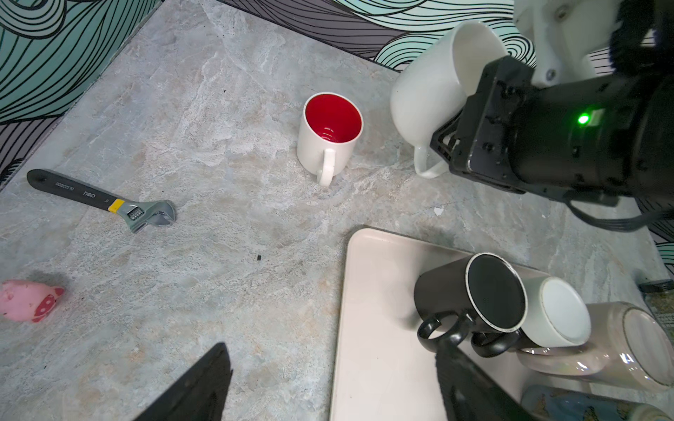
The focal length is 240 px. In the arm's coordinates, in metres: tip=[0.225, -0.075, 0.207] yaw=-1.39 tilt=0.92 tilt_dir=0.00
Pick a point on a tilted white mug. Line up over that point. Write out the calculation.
Tilted white mug: at (430, 95)
Spot straight below the gripper: (288, 341)
Gap right in the image ≈ 0.097 m
Gap up in the image ≈ 0.184 m
Image right, in the arm's axes = (cos(yaw), sin(yaw)) = (cos(-1.39), sin(-1.39)) = (0.180, -0.984)
Image up, in the arm's axes = (-sin(yaw), cos(yaw)) = (0.984, 0.180)
Move = gap right × image right + gap up × image up = 0.097 × (0.180, -0.984) + 0.184 × (0.984, 0.180) = (0.199, -0.062) m
Target = tip + move = (0.225, -0.075) + (0.199, -0.062) = (0.424, -0.137) m
Length of the move = √(0.199² + (-0.062)²) = 0.208 m
Lined up already (within 0.02 m)? 0.208 ≥ 0.02, so no
